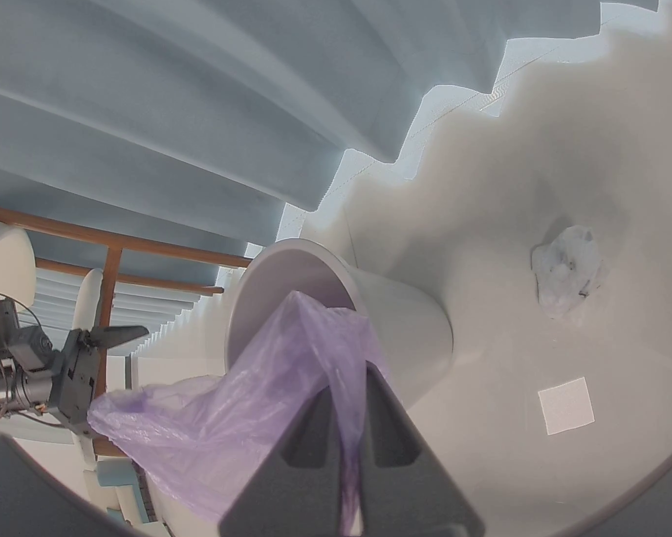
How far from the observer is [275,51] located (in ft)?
0.730

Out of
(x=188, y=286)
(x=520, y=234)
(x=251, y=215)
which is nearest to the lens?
(x=520, y=234)

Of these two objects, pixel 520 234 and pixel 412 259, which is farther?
pixel 412 259

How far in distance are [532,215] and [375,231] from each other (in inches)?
11.02

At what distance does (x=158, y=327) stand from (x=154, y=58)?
155.9 centimetres

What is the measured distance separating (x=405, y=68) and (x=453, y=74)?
0.082 meters

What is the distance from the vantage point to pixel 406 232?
0.442 meters

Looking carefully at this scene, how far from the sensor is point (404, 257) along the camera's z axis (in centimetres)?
43.8

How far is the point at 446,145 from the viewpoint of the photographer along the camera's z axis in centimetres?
40.0

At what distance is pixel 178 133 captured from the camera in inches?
12.71

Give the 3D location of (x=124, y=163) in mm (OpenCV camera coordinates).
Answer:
(-411, -189, 380)

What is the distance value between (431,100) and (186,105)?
0.451 metres

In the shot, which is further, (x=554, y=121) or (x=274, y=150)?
(x=274, y=150)

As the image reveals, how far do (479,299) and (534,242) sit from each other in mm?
115

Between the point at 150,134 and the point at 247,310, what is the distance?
30.0 centimetres

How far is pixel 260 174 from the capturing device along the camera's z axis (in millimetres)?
445

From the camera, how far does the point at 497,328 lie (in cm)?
31.6

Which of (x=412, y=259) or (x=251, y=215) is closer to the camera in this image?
(x=412, y=259)

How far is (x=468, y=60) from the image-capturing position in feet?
0.895

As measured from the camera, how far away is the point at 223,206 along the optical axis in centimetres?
55.9

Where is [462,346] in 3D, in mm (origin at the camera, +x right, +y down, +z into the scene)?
(186, 120, 348)

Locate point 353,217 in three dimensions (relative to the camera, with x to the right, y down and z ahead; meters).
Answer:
(0.036, -0.108, 0.534)

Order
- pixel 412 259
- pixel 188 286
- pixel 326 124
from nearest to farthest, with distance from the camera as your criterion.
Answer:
pixel 326 124 < pixel 412 259 < pixel 188 286
